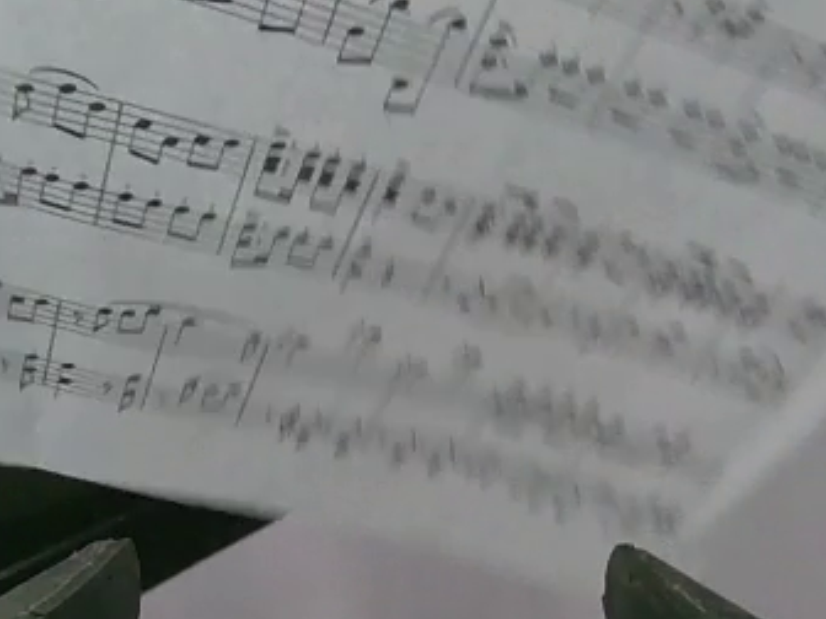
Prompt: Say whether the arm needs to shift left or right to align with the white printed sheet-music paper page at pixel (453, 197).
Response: Pretty sure it's right.

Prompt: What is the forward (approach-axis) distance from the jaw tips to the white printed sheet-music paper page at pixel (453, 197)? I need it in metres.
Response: 0.061 metres more.

